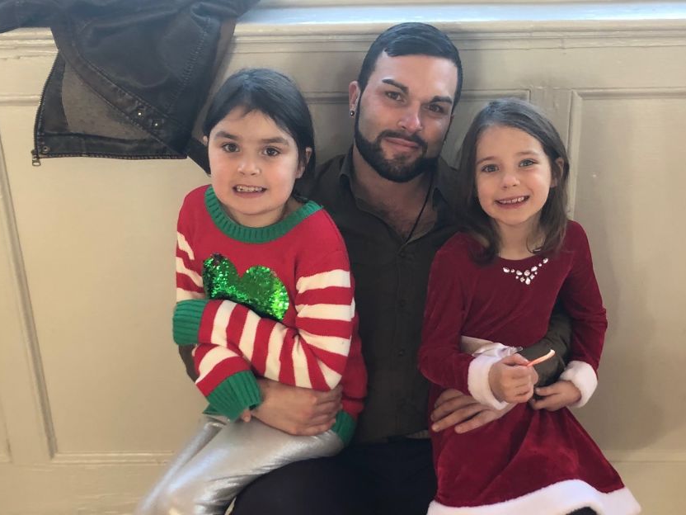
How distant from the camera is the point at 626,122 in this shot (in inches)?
54.3

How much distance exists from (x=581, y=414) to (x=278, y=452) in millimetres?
802

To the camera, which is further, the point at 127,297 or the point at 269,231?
the point at 127,297

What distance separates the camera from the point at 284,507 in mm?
1131

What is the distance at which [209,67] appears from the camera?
4.32 feet

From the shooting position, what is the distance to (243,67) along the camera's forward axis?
136 centimetres

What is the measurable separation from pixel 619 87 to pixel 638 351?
60 cm

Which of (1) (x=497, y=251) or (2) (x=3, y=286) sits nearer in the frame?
(1) (x=497, y=251)

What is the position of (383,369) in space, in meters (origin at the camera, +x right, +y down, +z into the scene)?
(0.08, 0.22, 1.35)

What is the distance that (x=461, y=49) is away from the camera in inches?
52.9

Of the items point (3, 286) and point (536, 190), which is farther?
point (3, 286)

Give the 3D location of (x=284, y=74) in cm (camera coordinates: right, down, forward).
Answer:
(-11, -35, 129)

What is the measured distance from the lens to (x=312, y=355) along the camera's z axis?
116cm

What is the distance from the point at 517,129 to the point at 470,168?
0.10m

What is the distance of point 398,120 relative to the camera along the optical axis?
1246 mm

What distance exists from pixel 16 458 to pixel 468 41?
1445mm

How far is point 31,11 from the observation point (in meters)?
1.30

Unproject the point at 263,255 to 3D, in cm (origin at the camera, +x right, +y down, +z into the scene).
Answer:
(-14, 0, 116)

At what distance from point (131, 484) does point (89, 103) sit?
95 centimetres

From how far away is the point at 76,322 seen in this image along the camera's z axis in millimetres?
1574

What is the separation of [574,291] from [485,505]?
0.43 meters
